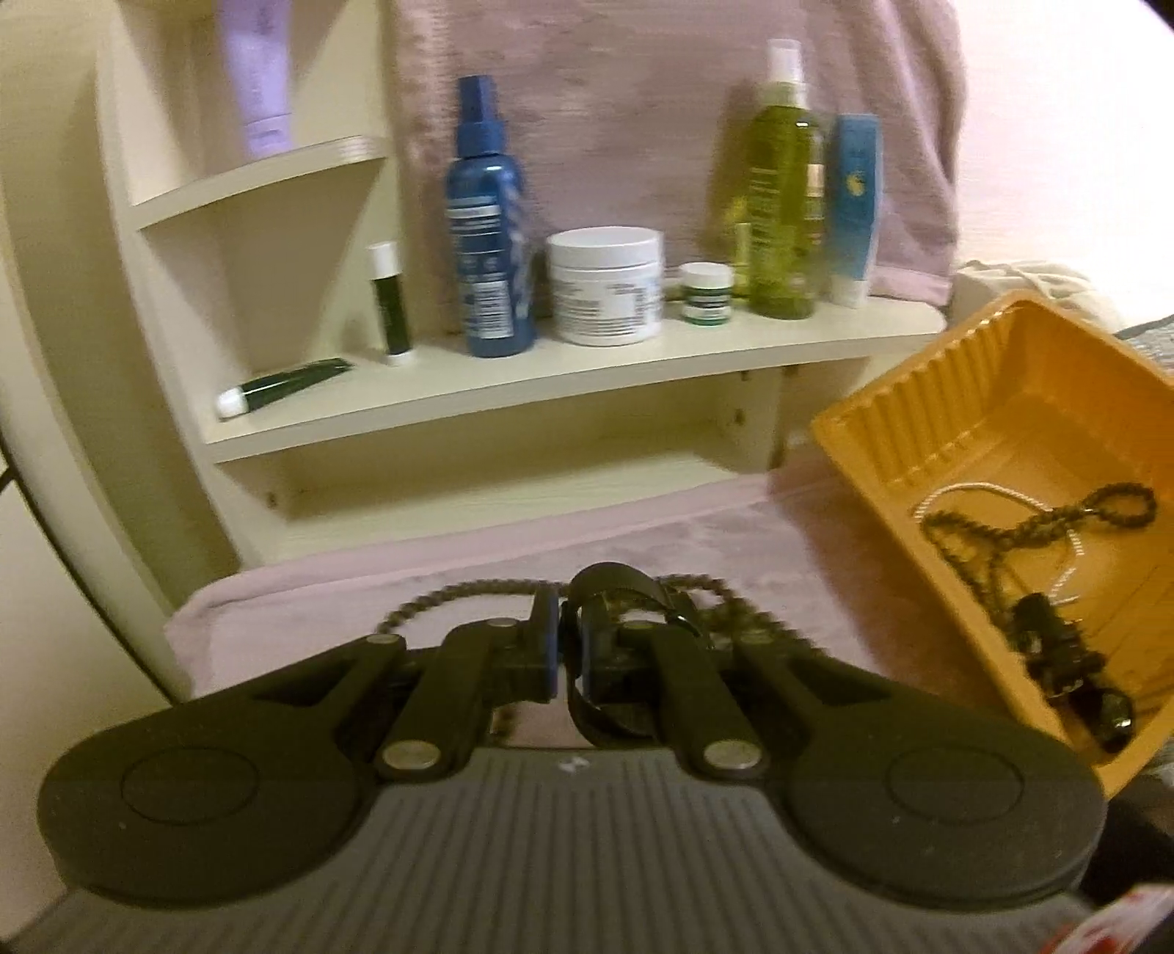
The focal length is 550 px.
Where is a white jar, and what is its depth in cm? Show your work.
Position in the image: (605, 273)
Edge pixels: (552, 289), (662, 283)
Apparent span = √((662 − 552)² + (289 − 283)²) = 110 px
Real span ≈ 5.7 cm
Distance = focal length × real span / apparent span = 550 × 5.7 / 110 = 28.5 cm
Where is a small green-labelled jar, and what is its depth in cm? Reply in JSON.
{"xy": [706, 282], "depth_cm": 28.9}
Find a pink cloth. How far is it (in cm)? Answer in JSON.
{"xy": [792, 541], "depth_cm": 27.8}
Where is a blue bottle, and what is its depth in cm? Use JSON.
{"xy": [483, 190], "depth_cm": 23.3}
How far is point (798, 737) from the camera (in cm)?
6.3
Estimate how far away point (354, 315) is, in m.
0.302
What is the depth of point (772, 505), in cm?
30.5
